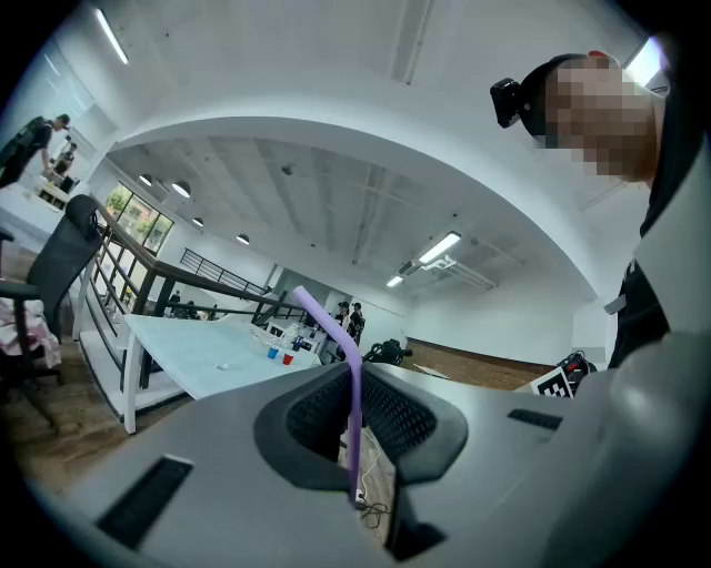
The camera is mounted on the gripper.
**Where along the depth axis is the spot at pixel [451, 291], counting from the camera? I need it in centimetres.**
479.5cm

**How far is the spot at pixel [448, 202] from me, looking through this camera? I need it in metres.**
2.527m

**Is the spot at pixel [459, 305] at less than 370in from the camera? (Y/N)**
Y

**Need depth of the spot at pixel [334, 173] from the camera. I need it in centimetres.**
306.9cm

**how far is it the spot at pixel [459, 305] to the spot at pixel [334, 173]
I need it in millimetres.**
4496mm

